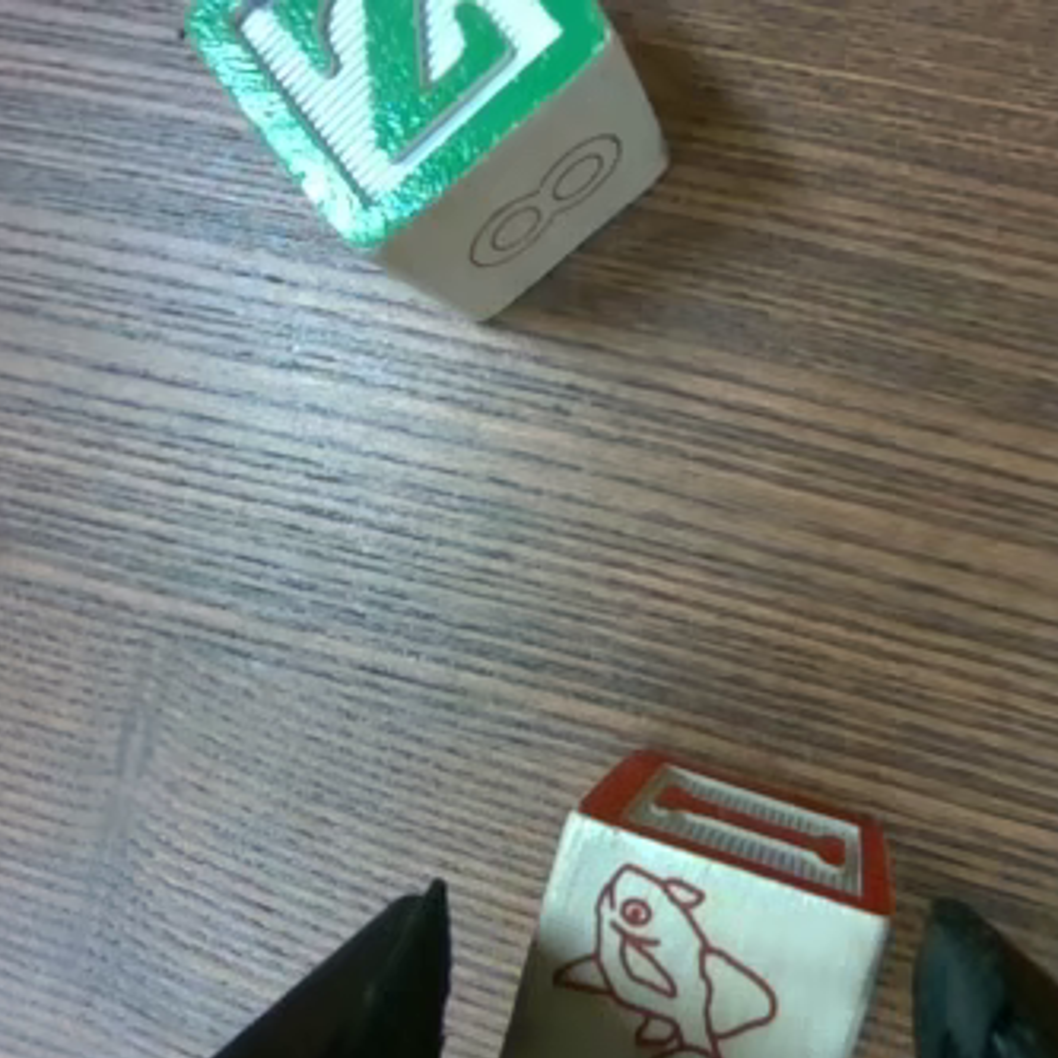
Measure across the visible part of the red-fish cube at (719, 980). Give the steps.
Physical size ≈ 2.9 cm
Opposite edges: (537, 929), (861, 1020)
Size in pixels = √((861 - 537)² + (1020 - 929)²) = 337 px
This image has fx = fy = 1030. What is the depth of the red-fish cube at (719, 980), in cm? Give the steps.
Depth = focal length · physical size / size in pixels = 1030 · 2.9 / 337 = 8.9 cm
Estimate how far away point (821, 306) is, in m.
0.12
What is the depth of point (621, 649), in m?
0.12
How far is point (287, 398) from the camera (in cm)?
12.5
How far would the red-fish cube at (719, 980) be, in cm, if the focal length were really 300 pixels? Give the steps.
Depth = focal length · physical size / size in pixels = 300 · 2.9 / 337 = 2.6 cm
